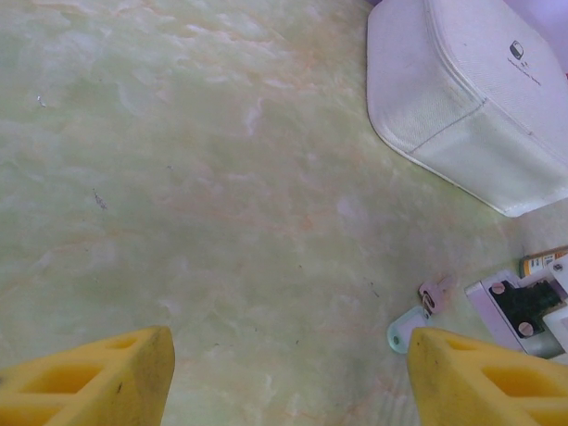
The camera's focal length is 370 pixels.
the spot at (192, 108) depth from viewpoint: 244 millimetres
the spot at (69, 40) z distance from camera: 216 millimetres
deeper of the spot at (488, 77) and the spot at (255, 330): the spot at (488, 77)
